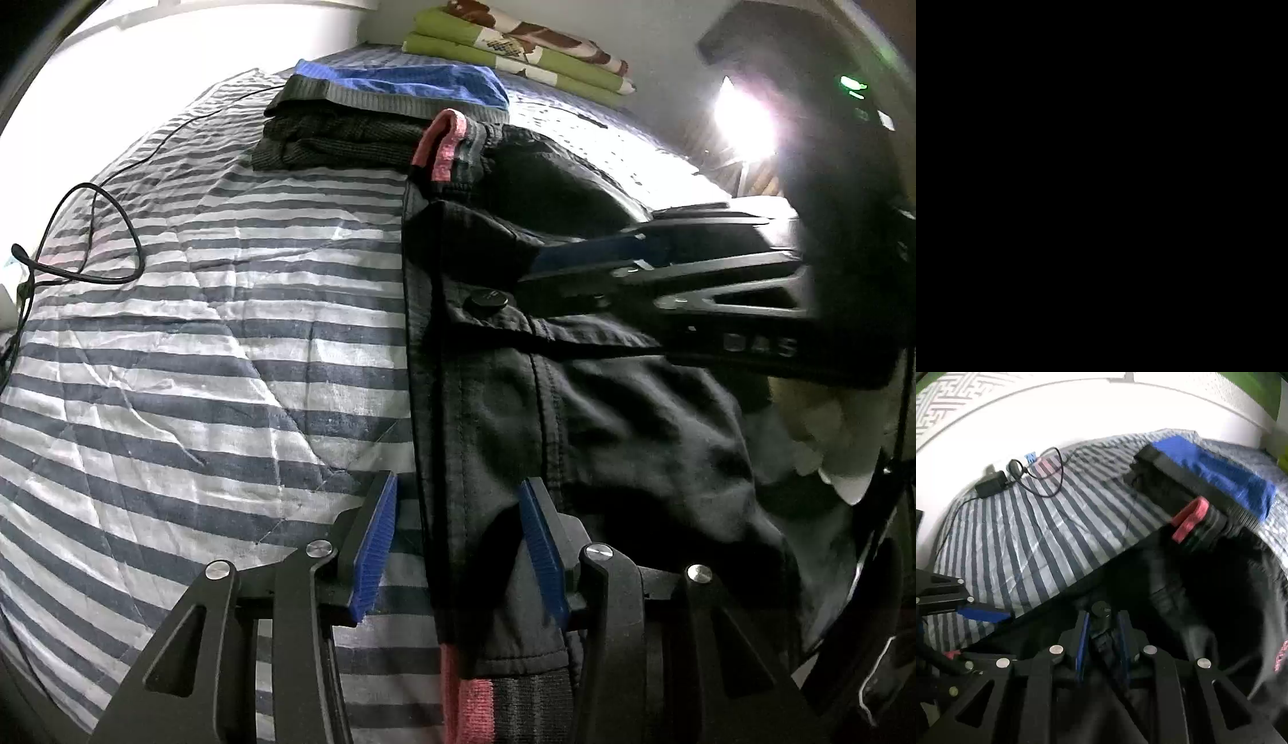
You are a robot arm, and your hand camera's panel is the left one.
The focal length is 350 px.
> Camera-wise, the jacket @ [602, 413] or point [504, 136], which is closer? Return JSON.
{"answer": "jacket @ [602, 413]"}
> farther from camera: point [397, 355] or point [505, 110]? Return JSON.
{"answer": "point [505, 110]"}
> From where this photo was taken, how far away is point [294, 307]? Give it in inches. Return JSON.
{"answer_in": 5.9}
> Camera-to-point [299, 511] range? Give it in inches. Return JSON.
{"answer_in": 4.3}
